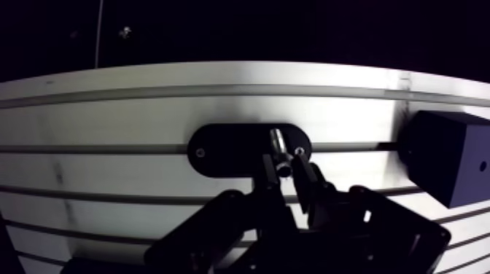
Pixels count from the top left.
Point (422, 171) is 27mm above the tabletop.
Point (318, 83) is 0mm above the tabletop.
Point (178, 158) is 0mm above the tabletop.
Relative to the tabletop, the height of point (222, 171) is 15mm.
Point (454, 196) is 73mm above the tabletop.
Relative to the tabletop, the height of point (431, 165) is 38mm.
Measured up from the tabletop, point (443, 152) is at 50mm.
